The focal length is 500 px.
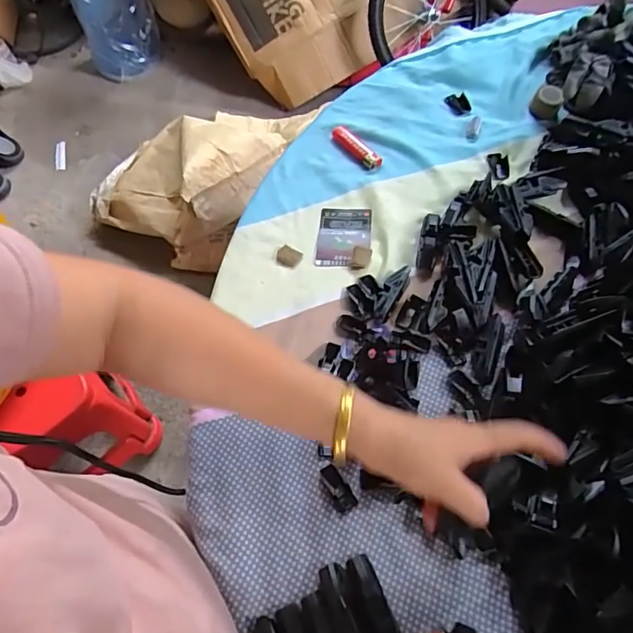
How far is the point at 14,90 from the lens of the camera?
220.3cm

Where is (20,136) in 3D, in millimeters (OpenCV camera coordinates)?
(-1217, -740, 2042)

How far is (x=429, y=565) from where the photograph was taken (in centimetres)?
42.2

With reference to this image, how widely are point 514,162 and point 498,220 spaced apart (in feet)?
0.422

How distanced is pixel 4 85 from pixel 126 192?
3.726 ft

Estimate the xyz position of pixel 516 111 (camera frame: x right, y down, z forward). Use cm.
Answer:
(27.0, -27.7, 67.2)

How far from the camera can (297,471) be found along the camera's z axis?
0.461 m

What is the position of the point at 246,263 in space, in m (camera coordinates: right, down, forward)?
(-0.081, -0.062, 0.580)

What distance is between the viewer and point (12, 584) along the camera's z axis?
6.94 inches

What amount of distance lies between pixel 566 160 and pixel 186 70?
2095mm

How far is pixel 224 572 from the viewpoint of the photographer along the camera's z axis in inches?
16.58

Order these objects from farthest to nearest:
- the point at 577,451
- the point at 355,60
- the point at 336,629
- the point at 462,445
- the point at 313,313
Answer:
the point at 355,60, the point at 313,313, the point at 577,451, the point at 336,629, the point at 462,445

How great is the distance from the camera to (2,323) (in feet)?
0.800

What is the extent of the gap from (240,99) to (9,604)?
2.210 meters

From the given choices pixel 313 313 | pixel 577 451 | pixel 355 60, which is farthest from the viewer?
pixel 355 60

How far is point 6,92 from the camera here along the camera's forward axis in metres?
2.179

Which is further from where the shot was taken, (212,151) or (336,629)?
(212,151)

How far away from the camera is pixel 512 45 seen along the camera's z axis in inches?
29.36

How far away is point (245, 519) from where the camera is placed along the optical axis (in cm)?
44.4

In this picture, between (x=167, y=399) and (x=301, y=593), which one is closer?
(x=301, y=593)

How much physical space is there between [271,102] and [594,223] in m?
1.779

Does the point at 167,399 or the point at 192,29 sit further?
the point at 192,29

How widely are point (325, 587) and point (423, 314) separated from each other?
0.277 m
